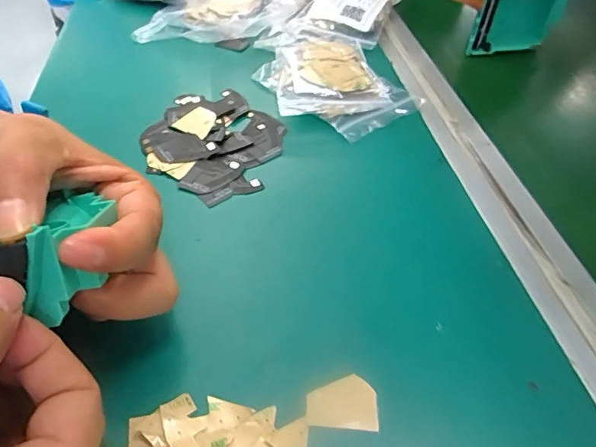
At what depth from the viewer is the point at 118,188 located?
20.5cm

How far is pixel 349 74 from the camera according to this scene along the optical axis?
0.350 metres

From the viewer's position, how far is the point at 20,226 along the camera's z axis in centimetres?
14.4

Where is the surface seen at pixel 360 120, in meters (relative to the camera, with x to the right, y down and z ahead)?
(0.043, -0.072, 0.337)

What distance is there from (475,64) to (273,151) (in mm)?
321

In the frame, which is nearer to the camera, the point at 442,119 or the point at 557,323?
the point at 557,323

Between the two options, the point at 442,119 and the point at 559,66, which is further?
the point at 559,66

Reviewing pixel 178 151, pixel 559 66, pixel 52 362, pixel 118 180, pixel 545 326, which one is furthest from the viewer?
pixel 559 66

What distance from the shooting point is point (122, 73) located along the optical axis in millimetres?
735

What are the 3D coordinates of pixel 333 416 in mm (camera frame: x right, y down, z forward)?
(14, 80, 197)

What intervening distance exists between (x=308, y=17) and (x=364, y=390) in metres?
0.348

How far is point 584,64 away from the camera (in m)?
0.568

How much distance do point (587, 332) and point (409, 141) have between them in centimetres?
15.6

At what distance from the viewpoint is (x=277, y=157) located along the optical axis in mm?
320

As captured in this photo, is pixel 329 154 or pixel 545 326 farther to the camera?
pixel 329 154

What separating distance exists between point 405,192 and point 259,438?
178 mm

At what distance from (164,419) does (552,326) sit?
18.2cm

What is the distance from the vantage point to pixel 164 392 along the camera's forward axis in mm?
199

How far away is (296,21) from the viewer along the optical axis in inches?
17.26

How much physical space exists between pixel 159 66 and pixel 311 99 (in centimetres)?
48.2

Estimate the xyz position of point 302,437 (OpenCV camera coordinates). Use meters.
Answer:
(0.001, 0.087, 0.191)

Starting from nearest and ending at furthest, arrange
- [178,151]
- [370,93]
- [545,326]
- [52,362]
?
[52,362]
[545,326]
[178,151]
[370,93]

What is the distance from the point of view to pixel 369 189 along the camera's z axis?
12.20 inches
